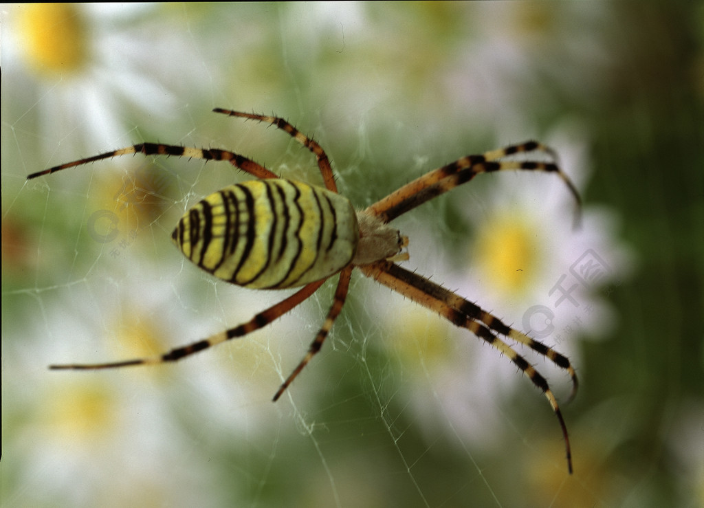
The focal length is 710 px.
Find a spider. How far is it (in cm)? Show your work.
Location: (327, 247)
Edge pixels: (31, 175), (568, 361)
Size in the image = √((568 - 31)² + (361 - 175)²) = 568 px
True size ≈ 4.1 cm
Depth = focal length · true size / size in the image = 710 · 4.1 / 568 = 5.1 cm
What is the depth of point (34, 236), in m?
0.066
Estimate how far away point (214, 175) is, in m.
0.065
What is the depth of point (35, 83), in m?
0.066
